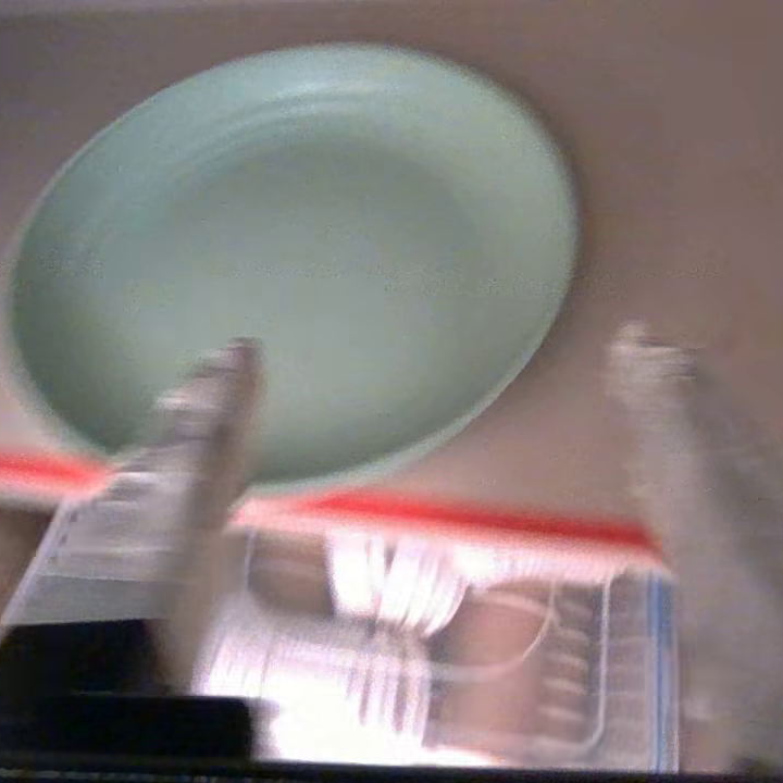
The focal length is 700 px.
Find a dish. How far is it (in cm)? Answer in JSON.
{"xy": [297, 250], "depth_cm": 28.5}
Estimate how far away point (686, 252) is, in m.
0.255
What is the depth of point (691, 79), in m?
0.292
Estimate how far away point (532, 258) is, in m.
0.251
